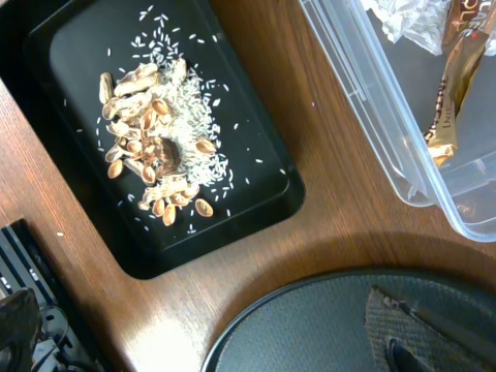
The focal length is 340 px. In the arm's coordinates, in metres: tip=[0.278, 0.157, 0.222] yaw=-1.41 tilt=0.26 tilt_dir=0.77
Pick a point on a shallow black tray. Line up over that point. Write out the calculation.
Shallow black tray: pixel (50, 37)
Spot straight below the gripper: (241, 164)
Offset right in the image: about -0.183 m
Offset up in the image: about 0.116 m
Image right, in the arm's axes = (cos(yaw), sin(yaw)) = (cos(-1.41), sin(-1.41)) = (0.160, -0.987)
Image up, in the arm's axes = (-sin(yaw), cos(yaw)) = (0.987, 0.160)
Move = offset right * image right + offset up * image up = -0.183 * (0.160, -0.987) + 0.116 * (0.987, 0.160) = (0.085, 0.199) m
Goal = tip + move = (0.278, 0.157) + (0.085, 0.199) = (0.363, 0.356) m
Length of the move = sqrt(0.085^2 + 0.199^2) = 0.216 m
Lined up to begin with (within 0.02 m)? 0.216 >= 0.02, so no
